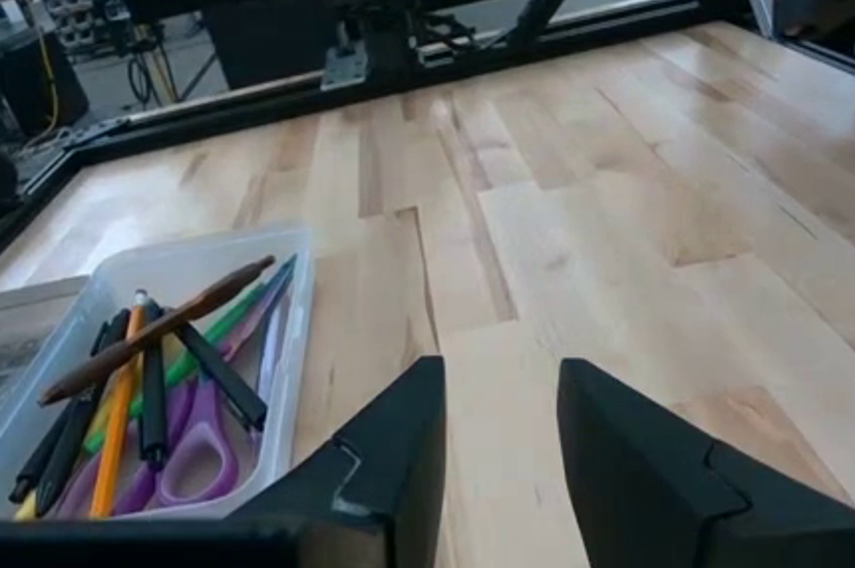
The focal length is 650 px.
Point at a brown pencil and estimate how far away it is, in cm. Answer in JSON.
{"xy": [100, 366], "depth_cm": 32.6}
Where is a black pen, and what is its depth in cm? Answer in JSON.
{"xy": [82, 408], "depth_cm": 31.4}
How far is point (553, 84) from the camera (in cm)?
63.4
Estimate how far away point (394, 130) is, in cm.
61.1
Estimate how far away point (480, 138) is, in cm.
56.1
